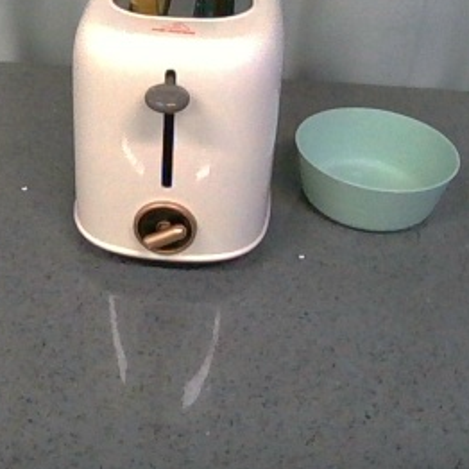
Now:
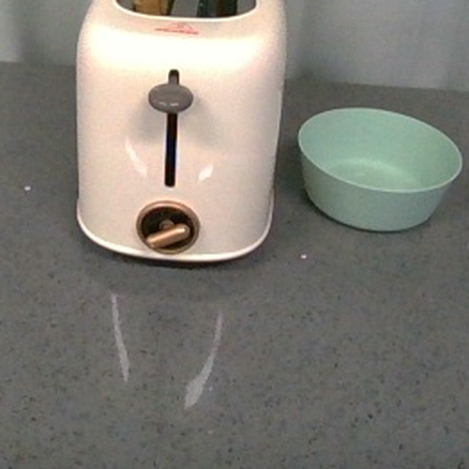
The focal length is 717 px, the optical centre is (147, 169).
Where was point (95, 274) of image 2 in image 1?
[92, 275]
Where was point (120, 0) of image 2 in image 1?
[117, 0]
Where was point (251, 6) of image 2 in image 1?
[248, 5]
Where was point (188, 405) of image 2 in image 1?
[185, 406]
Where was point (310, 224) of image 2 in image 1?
[308, 224]
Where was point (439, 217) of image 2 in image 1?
[437, 217]
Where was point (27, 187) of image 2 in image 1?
[24, 187]
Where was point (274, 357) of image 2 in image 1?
[272, 357]
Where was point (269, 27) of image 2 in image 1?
[266, 27]
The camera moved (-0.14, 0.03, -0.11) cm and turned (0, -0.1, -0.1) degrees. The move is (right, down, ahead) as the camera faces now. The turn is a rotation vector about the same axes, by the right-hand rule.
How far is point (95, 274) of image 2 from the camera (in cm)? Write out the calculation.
In image 1: (92, 275)
Lens distortion: small
Corrected for the turn = (92, 275) rotated by (0, 0.1, 0.1) degrees = (93, 275)
Disparity in x = 93 - 95 = -2 px, too small to triangulate
Depth by eye: about 47.3 cm
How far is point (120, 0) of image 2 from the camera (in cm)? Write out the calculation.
In image 1: (117, 0)
Lens distortion: small
Corrected for the turn = (117, 0) rotated by (0, 0.1, 0.1) degrees = (119, 0)
Disparity in x = 119 - 120 = -1 px, too small to triangulate
Depth by eye: about 44.9 cm
